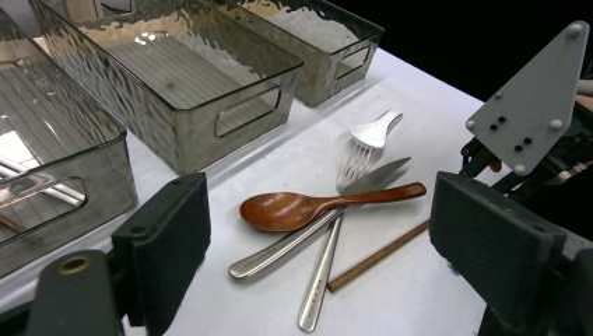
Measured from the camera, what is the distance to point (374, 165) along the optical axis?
1.132 feet

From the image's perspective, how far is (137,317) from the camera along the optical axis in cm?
6.8

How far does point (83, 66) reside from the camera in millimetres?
302

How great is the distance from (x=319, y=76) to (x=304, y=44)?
0.133 feet

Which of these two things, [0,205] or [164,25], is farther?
[164,25]

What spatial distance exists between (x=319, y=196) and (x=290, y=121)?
0.115m

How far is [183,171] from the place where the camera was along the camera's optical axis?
0.272 meters

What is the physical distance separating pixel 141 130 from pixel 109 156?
0.095 meters

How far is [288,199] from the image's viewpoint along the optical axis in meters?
0.261

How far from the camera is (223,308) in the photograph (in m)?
0.208

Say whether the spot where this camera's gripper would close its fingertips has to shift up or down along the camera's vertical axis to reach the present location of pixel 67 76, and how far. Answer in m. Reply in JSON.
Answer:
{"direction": "up", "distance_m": 0.076}

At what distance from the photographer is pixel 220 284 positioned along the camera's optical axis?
219 millimetres

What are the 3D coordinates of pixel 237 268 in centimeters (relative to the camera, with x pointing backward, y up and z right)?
(-22.3, -7.4, -4.4)

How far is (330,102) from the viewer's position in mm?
414

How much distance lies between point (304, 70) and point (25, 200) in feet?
0.967

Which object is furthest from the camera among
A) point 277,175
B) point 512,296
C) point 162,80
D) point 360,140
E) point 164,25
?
point 164,25

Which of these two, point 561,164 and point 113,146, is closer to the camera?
point 113,146

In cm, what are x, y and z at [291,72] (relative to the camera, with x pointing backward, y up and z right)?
(-30.0, 9.5, -0.5)

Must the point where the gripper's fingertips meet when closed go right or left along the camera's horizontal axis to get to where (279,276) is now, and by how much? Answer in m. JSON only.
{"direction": "left", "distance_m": 0.023}

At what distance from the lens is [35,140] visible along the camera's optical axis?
26.6 centimetres

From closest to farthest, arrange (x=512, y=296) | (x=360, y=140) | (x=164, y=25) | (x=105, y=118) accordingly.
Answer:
(x=512, y=296)
(x=105, y=118)
(x=360, y=140)
(x=164, y=25)

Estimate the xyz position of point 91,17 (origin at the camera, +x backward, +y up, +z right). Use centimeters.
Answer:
(-36.7, 18.4, -25.0)

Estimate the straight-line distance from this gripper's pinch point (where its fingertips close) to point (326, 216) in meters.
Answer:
0.161

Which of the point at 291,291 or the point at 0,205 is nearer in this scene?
the point at 0,205

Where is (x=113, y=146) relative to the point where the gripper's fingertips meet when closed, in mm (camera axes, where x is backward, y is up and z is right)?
(-77, 21, -125)

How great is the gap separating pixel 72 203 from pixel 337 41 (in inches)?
16.40

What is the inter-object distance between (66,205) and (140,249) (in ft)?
0.728
